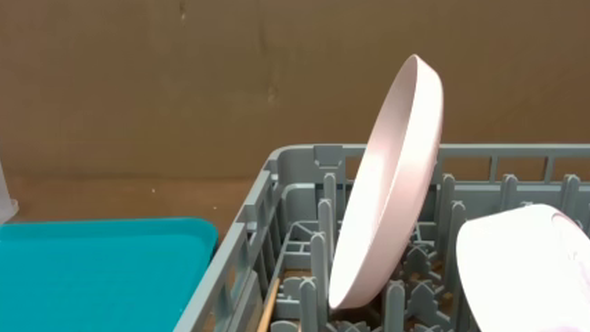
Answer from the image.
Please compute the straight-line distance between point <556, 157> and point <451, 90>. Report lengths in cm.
approximately 18.7 centimeters
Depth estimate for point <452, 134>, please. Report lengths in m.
approximately 0.587 meters
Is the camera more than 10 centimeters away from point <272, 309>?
yep
